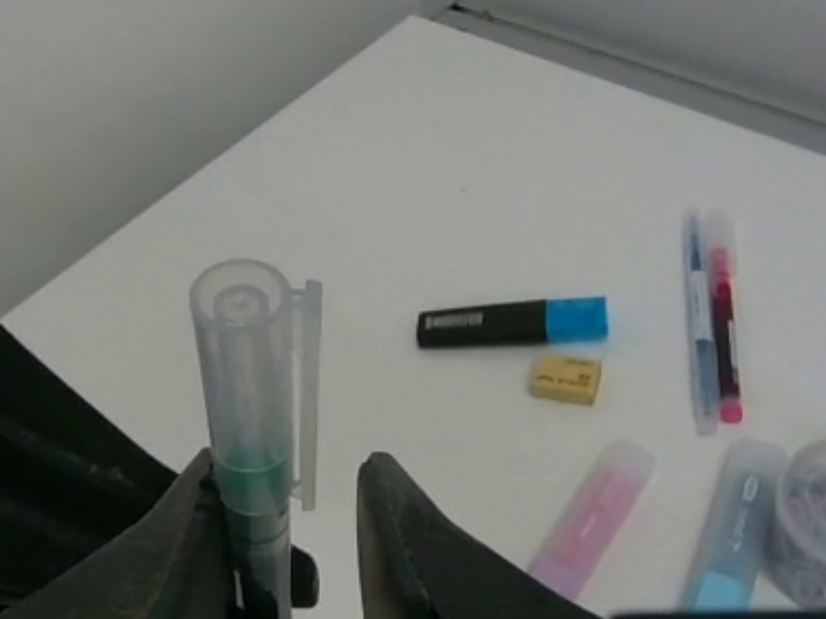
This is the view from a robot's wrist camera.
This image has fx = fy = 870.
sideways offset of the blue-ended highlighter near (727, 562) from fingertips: right 18.2 centimeters
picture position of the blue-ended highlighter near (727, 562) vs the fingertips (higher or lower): lower
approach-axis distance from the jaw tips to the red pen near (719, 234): 28.9 centimeters
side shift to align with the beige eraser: right 13.7 centimeters
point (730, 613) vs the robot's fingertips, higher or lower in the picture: lower
